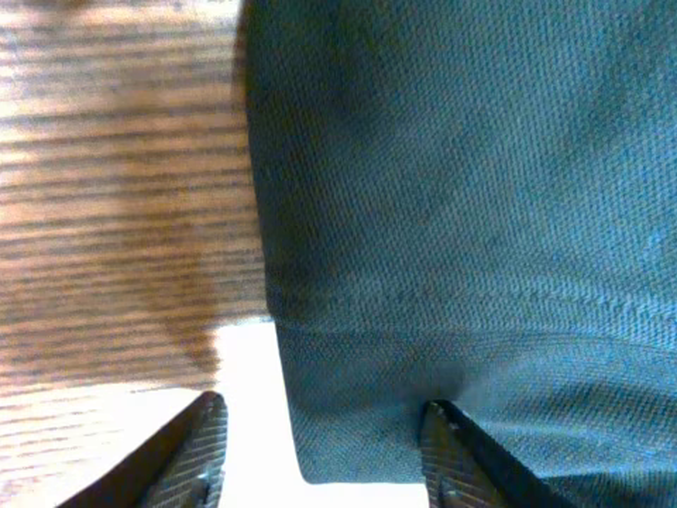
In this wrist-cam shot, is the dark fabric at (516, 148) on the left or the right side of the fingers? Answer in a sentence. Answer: To grasp the dark fabric at (516, 148), the jaws have to slide right.
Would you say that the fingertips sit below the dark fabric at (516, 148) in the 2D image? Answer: Yes.
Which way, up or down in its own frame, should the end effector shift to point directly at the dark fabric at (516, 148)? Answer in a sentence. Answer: In the gripper frame, the vertical direction toward the dark fabric at (516, 148) is up.
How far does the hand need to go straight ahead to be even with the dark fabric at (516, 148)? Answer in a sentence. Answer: The axial distance from the jaws to the dark fabric at (516, 148) is 8 millimeters.
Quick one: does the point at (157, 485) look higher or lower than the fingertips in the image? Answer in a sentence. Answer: The point at (157, 485) is lower in the image.
